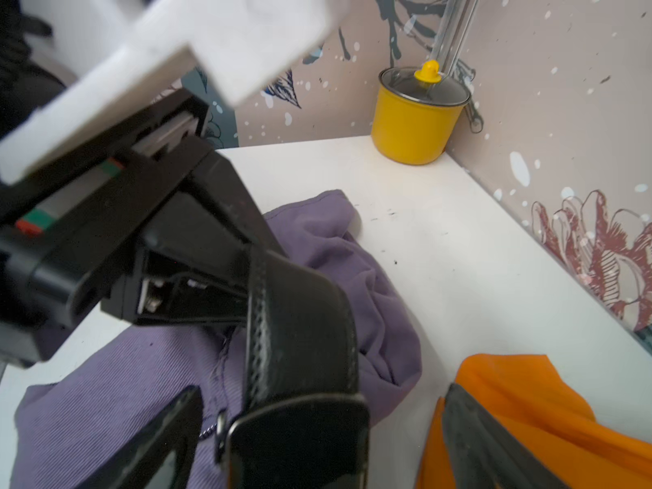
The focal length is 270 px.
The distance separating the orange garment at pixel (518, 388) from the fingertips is 29 cm.
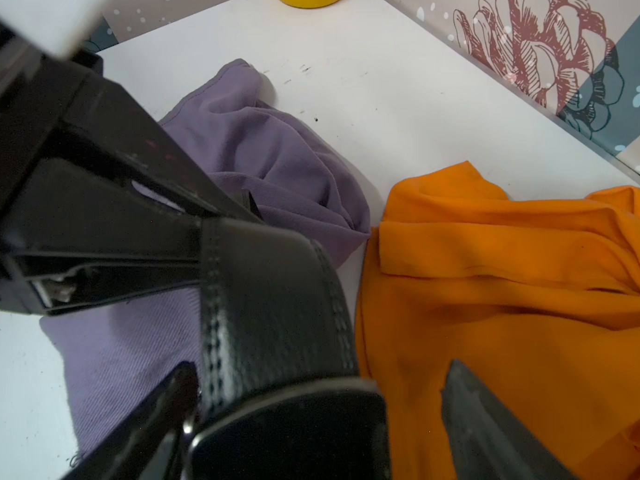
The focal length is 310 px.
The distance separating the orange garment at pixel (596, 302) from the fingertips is 28 cm.
